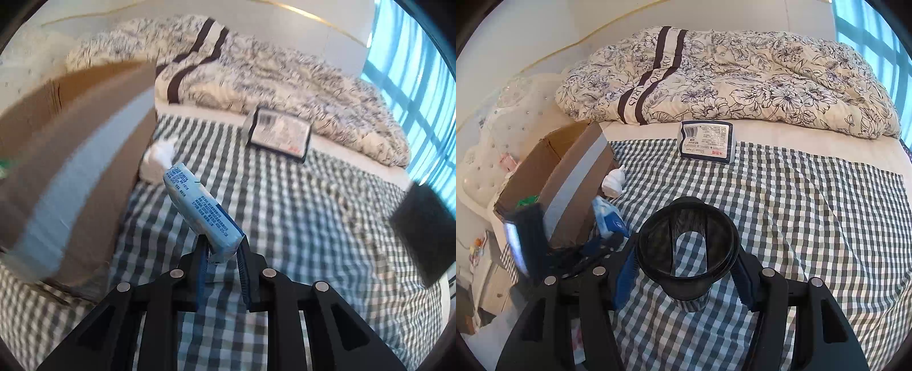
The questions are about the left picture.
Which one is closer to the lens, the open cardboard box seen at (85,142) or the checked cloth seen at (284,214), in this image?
The open cardboard box.
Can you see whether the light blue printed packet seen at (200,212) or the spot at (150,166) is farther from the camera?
The spot at (150,166).
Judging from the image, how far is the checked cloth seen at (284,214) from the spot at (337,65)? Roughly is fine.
Roughly 88 cm.
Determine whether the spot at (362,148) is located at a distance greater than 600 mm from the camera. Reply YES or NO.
NO.
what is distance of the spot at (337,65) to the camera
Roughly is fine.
Roughly 53 cm.
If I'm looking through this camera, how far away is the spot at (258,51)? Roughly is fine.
Roughly 60 cm.
